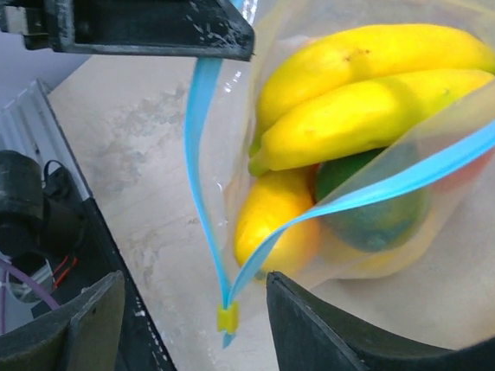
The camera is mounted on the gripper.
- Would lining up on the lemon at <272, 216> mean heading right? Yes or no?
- yes
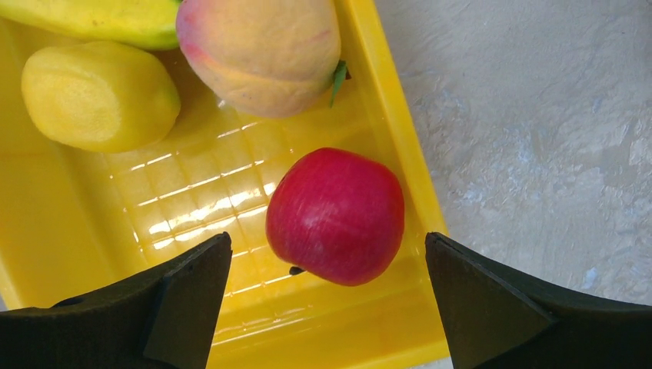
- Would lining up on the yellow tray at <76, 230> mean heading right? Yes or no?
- no
